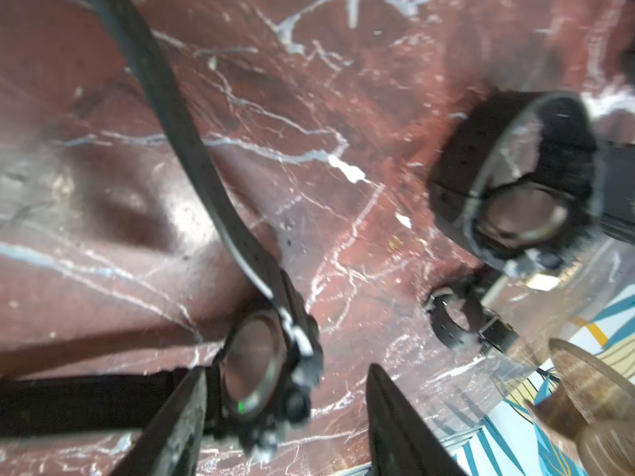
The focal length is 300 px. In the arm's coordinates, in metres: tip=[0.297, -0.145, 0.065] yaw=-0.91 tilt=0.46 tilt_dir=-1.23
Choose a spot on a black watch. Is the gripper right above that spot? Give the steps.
Black watch: pixel (257, 372)
Going straight down, the gripper lands at: (239, 274)
Offset right in the image ≈ -0.006 m (as if seen from straight overhead; perspective puts the point's pixel right of the landing spot)
Offset up in the image ≈ -0.014 m
Image right, in the arm's axes = (cos(yaw), sin(yaw)) = (cos(-0.91), sin(-0.91)) = (0.614, -0.790)
Image up, in the arm's axes = (-sin(yaw), cos(yaw)) = (0.790, 0.614)
Move = offset right × image right + offset up × image up = -0.006 × (0.614, -0.790) + (-0.014) × (0.790, 0.614) = (-0.015, -0.004) m
Target = tip + move = (0.297, -0.145) + (-0.015, -0.004) = (0.282, -0.149) m
Distance to move = √((-0.015)² + (-0.004)²) = 0.016 m
Lined up (within 0.02 m)? 0.016 < 0.02, so yes
